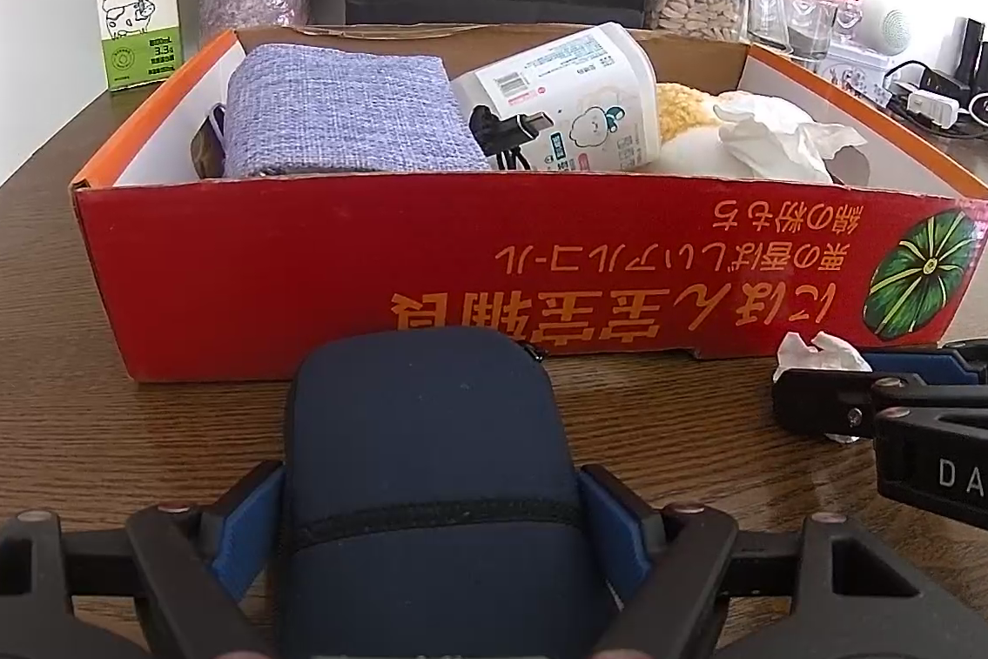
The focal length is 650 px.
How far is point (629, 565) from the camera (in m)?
0.101
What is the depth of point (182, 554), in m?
0.082
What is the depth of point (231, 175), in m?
0.177
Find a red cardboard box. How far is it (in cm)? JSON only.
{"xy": [219, 280], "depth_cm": 16.9}
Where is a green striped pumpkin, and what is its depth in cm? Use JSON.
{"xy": [916, 280], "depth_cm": 19.6}
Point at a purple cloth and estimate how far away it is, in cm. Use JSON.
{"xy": [301, 107], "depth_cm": 19.4}
